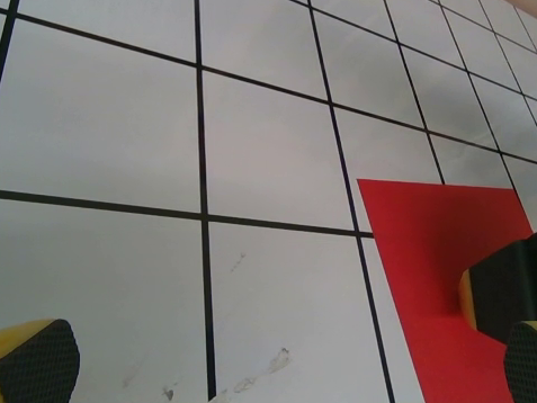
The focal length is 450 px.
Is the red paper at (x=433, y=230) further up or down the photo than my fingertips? up
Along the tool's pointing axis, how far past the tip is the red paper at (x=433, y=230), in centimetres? 19.8
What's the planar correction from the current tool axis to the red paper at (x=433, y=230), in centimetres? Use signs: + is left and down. (-10.3, 10.0)
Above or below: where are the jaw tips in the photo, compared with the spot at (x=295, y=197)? below
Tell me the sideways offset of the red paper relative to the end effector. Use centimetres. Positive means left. -10.3
